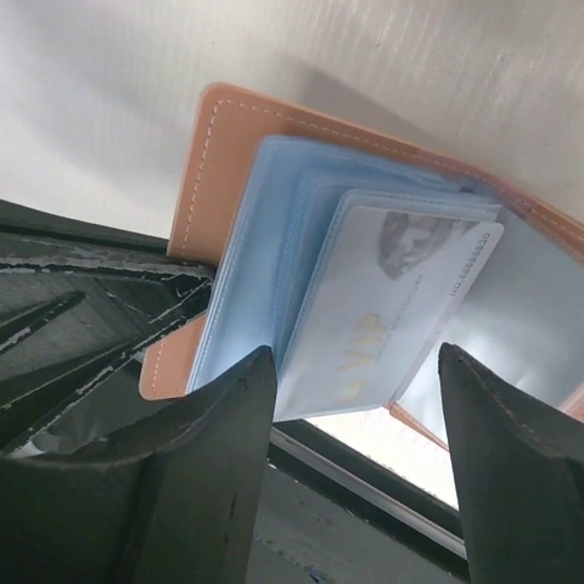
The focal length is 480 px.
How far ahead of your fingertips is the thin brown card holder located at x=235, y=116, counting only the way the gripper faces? Close to 2.1 centimeters.
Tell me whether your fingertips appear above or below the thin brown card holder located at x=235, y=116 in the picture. In the picture, the fingertips are below the thin brown card holder located at x=235, y=116.
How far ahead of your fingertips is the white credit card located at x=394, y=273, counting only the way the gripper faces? Close to 0.8 centimeters.
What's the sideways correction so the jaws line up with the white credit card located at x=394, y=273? 1.0 centimeters right or so.
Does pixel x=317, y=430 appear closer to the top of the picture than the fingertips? No.
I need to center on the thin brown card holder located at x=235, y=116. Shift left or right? Pretty sure it's left.
